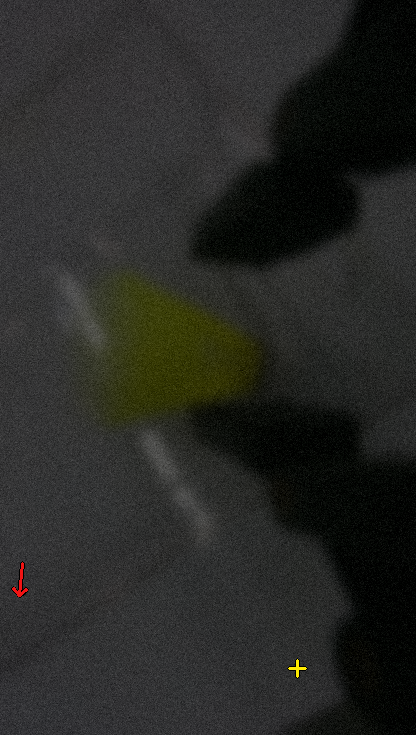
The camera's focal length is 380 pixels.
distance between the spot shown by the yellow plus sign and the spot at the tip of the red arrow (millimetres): 141
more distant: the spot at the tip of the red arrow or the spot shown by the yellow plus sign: spot at the tip of the red arrow
